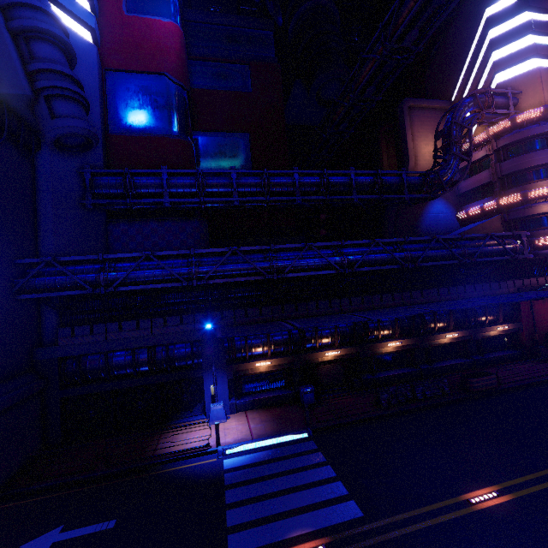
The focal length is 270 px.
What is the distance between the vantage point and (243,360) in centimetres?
1873

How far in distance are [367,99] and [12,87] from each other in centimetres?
2462

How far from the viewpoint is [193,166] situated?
23.5 meters

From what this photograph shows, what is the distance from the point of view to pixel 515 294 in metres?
21.2

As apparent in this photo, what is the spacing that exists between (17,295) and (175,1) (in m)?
27.4

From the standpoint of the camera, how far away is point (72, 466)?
12867 millimetres

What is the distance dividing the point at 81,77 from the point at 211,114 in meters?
13.9

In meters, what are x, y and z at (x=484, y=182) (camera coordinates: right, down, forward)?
(23.53, -10.21, 30.67)

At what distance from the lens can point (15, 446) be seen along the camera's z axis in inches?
521

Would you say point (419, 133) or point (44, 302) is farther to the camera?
point (419, 133)

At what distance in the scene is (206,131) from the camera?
31.1 m

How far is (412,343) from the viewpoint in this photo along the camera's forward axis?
20812 millimetres

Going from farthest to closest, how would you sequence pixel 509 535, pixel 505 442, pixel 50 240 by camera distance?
pixel 50 240 → pixel 505 442 → pixel 509 535

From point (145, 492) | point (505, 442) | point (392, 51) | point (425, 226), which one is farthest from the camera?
point (425, 226)

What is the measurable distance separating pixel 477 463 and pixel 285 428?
8.73 m

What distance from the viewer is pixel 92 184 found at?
19078 millimetres

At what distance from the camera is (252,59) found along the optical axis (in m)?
33.0

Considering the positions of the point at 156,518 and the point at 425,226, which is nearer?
the point at 156,518

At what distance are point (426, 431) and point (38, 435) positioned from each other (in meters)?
20.7

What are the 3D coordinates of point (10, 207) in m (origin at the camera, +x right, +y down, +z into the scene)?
(-14.22, -3.58, 14.80)

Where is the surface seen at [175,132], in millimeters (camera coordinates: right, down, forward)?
(-8140, -11766, 22750)

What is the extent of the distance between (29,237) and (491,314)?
111 ft
